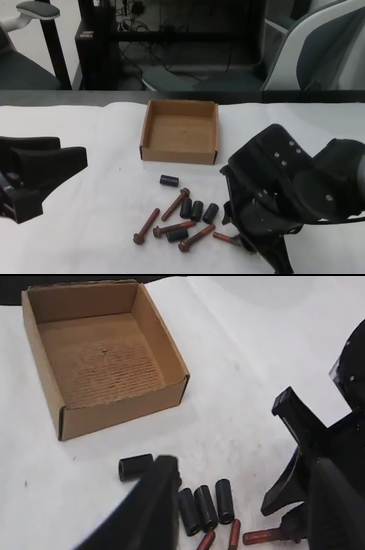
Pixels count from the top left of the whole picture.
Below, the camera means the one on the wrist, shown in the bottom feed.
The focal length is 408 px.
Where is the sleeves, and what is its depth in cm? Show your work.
Position in the image: (203, 509)
Edge pixels: (200, 487), (211, 528)
Span in the image = sqrt((211 - 200)^2 + (528 - 487)^2) = 42 px
True span: about 3.5 cm
Distance = focal length * true span / span in the image = 408 * 3.5 / 42 = 34.0 cm
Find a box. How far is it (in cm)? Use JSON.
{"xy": [99, 355], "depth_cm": 42.6}
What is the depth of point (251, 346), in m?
0.523
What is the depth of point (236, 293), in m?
0.584
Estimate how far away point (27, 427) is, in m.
0.353
